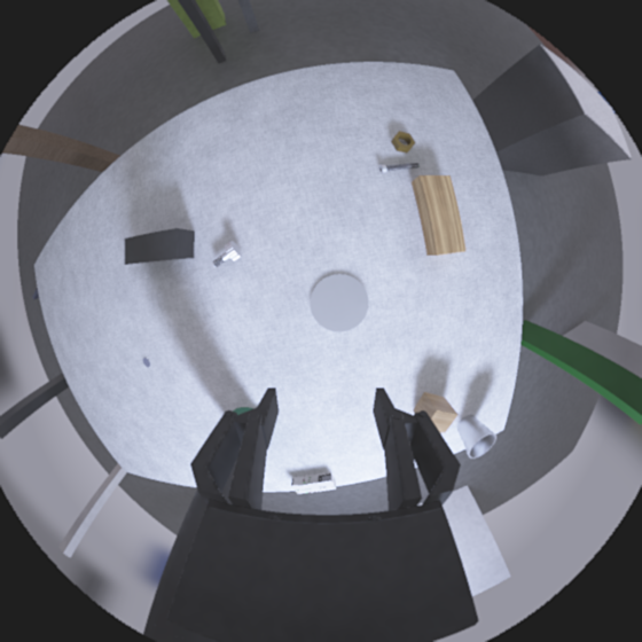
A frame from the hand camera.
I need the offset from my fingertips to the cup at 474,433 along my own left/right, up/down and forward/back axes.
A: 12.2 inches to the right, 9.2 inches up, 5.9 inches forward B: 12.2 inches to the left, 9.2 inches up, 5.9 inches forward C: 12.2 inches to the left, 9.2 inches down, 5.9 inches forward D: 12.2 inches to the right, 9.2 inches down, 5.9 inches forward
D: 12.2 inches to the right, 9.2 inches down, 5.9 inches forward
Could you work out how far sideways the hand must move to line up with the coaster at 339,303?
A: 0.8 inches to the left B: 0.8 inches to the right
B: 0.8 inches to the right
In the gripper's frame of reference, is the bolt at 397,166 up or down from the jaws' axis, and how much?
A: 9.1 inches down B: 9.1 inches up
B: 9.1 inches up
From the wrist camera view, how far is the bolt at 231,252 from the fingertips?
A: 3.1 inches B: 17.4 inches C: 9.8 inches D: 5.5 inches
C: 9.8 inches
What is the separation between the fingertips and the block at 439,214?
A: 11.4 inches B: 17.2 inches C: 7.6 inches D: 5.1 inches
A: 11.4 inches
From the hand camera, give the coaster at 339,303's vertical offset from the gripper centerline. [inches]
0.6 inches up.
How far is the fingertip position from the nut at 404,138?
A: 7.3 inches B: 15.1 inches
B: 15.1 inches
